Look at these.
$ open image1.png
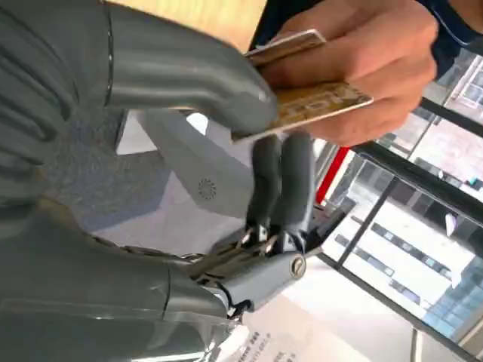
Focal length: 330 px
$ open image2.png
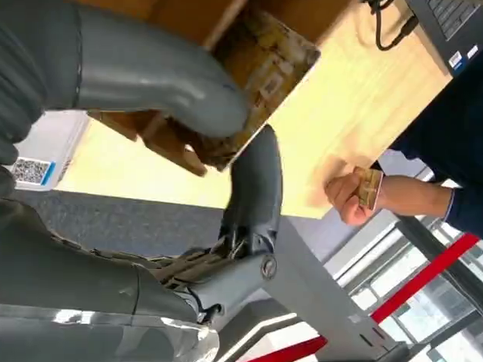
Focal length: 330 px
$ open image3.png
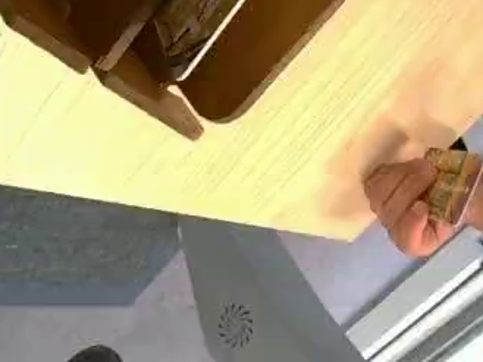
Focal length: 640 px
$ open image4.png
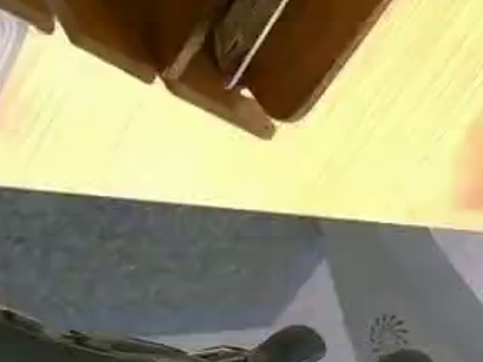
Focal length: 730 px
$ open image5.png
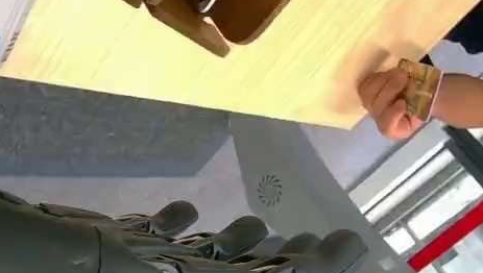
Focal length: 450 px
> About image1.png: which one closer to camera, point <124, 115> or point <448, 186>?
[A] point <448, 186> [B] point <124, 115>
[B]
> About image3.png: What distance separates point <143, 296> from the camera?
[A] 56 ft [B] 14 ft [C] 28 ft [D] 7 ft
[D]
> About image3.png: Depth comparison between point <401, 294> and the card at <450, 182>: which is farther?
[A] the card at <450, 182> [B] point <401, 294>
[B]
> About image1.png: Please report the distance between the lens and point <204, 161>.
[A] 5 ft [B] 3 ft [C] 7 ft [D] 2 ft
[A]
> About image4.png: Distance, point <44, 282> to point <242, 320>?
2 ft.
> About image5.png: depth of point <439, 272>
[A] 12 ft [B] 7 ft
[A]
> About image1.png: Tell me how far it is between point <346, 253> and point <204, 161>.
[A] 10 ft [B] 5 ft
[A]
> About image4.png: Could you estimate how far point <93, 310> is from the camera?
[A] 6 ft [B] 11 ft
[A]
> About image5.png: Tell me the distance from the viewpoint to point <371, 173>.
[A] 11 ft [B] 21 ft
[A]
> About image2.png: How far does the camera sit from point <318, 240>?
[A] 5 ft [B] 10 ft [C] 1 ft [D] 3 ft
[B]
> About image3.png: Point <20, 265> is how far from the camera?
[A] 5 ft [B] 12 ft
[A]
